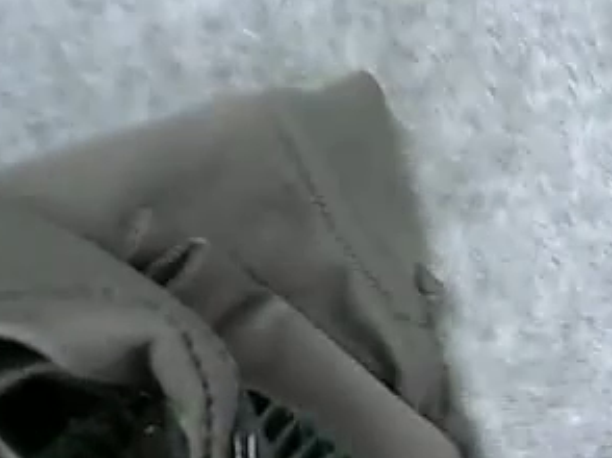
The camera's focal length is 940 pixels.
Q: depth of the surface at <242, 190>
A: 0.204 meters
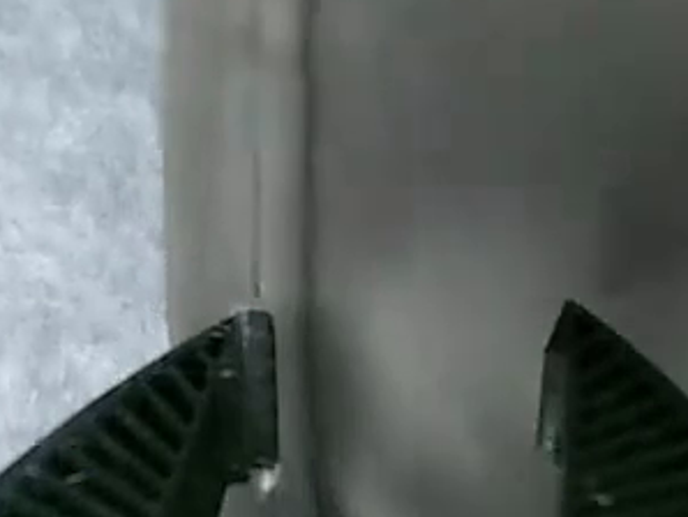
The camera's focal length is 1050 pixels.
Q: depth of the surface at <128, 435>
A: 0.107 meters
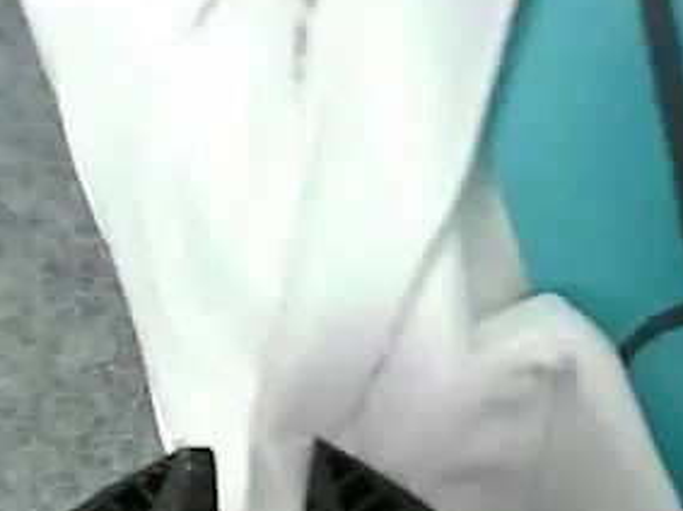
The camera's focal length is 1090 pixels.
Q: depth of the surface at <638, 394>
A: 0.130 meters
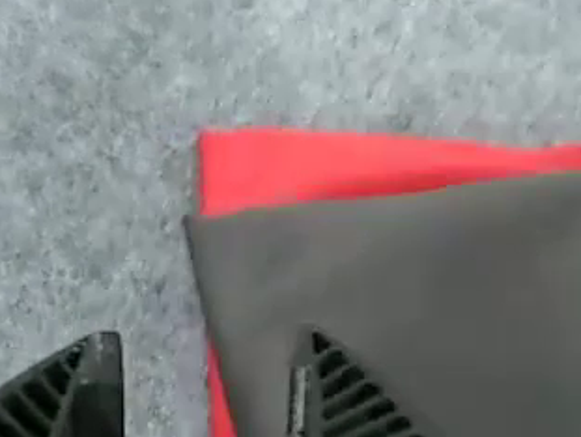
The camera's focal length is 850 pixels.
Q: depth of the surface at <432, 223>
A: 0.251 meters
